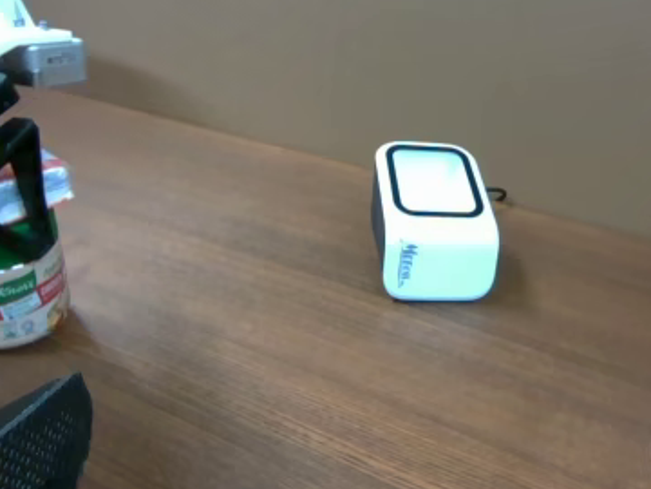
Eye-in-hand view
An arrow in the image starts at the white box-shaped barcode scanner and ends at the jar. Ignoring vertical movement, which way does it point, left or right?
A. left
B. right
A
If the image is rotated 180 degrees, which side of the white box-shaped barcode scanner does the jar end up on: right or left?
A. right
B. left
A
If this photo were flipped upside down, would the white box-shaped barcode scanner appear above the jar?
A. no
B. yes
A
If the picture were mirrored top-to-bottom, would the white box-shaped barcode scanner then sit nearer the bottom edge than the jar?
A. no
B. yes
B
